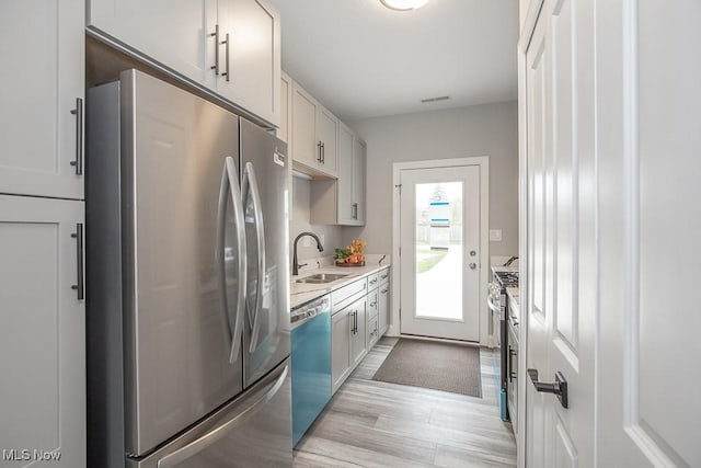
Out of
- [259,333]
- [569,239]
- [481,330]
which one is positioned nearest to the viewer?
[569,239]

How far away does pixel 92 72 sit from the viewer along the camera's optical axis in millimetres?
1026

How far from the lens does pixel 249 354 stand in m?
1.29

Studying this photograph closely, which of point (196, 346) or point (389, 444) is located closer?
point (196, 346)

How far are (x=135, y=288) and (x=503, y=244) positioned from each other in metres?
3.63

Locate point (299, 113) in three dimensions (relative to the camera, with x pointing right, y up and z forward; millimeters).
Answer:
(-403, 954, 2545)

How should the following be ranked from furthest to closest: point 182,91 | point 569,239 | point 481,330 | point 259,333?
point 481,330
point 259,333
point 182,91
point 569,239

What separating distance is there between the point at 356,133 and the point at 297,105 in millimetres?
1741

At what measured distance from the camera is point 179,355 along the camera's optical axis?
988 millimetres

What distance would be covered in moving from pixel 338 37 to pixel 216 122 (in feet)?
5.60

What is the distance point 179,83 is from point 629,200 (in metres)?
1.36

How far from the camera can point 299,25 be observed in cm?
226

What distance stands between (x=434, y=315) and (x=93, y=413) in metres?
3.51

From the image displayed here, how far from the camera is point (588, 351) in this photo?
2.05ft

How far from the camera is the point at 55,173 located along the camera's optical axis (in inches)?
30.4

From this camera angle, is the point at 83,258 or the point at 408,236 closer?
the point at 83,258

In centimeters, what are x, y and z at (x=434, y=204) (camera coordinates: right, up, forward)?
(102, 36, 391)

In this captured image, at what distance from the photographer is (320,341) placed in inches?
85.4

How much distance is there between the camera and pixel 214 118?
3.69ft

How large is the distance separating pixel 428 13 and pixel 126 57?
1892mm

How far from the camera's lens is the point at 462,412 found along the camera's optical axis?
7.70 ft

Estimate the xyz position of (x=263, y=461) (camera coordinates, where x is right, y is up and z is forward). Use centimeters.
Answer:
(-37, -96, 136)

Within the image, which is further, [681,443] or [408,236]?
[408,236]
